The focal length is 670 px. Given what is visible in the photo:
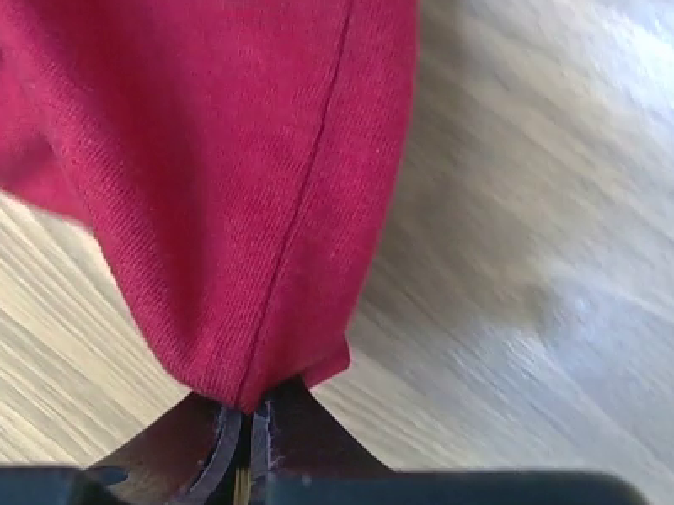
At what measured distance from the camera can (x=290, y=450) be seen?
8.2cm

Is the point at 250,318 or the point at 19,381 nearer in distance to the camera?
the point at 250,318

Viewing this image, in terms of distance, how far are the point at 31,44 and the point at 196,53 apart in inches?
1.28

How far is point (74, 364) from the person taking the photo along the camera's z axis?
0.655 ft

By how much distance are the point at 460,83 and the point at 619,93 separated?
0.098ft

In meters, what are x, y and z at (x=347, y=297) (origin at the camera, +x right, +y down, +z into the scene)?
(0.002, 0.009, 0.128)

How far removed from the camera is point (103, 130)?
12.4cm

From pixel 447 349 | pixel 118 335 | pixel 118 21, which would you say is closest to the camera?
pixel 118 21

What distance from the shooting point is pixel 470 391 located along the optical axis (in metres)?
0.165

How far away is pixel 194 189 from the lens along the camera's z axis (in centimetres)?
12.8

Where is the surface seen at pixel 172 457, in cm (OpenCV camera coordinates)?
(-2.0, 2.5, 7.9)

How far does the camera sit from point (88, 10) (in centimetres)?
13.4

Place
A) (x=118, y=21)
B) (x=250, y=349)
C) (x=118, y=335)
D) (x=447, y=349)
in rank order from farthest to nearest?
(x=118, y=335)
(x=447, y=349)
(x=118, y=21)
(x=250, y=349)

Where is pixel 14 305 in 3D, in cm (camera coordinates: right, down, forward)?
(-10.0, 1.6, 19.8)

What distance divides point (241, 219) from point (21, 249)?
0.099 m

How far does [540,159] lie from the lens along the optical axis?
5.54 inches

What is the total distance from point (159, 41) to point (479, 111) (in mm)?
68

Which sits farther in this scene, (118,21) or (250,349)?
(118,21)

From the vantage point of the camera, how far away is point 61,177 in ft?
0.556

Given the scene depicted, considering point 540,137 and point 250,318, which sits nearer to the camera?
point 250,318

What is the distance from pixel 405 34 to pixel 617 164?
1.97 inches

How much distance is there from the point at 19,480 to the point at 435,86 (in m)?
0.123

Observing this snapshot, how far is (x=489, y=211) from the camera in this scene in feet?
0.484
